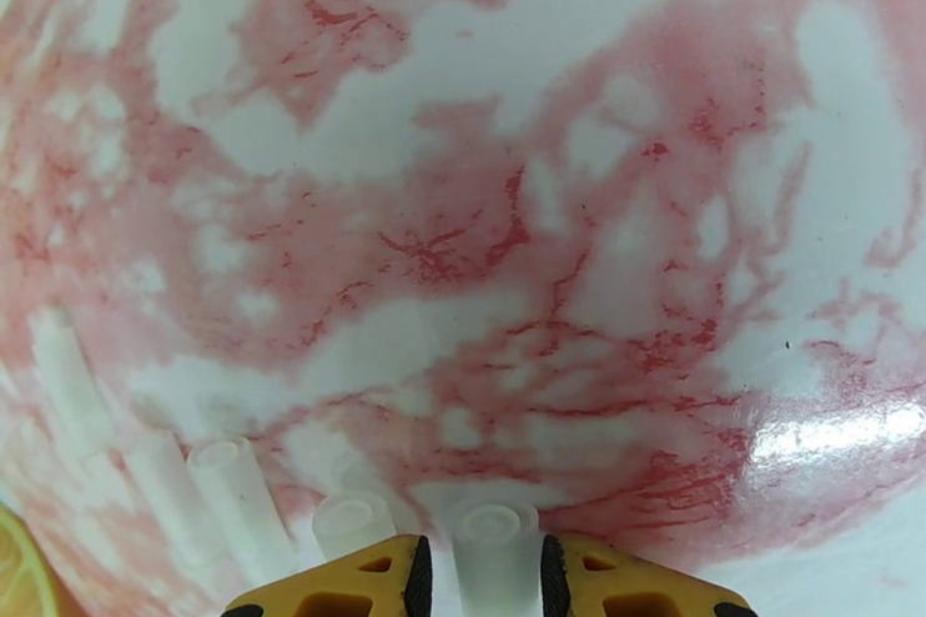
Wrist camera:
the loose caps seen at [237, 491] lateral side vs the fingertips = left
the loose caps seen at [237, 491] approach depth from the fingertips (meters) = 0.015
